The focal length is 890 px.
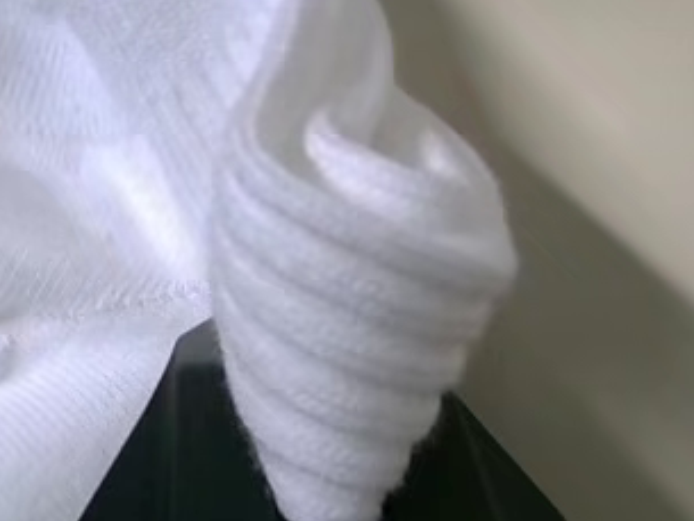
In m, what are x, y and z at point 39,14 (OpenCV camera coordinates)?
(-0.043, -0.034, 0.118)

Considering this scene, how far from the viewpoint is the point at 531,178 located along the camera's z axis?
0.337ft

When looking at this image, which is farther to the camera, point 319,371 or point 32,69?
point 32,69

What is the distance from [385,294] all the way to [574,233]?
4.4cm

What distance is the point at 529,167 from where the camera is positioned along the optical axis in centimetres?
10.3

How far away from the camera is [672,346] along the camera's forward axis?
0.093 meters

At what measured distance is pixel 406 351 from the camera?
0.205ft

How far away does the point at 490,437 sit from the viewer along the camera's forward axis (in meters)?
0.071

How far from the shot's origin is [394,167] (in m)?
0.066

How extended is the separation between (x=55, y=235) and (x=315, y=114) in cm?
5.3

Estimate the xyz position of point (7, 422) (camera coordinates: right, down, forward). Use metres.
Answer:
(-0.040, 0.019, 0.102)

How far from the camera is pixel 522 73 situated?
0.105 metres

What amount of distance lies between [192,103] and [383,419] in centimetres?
5.8

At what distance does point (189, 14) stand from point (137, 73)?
11mm

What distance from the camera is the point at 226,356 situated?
6.7 centimetres

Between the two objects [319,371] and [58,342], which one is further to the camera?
[58,342]

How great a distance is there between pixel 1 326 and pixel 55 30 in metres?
0.041

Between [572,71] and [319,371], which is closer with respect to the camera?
[319,371]

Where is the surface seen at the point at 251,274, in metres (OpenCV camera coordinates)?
(-0.007, 0.001, 0.063)

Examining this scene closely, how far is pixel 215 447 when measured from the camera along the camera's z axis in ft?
0.211

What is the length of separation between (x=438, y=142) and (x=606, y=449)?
3.6 centimetres
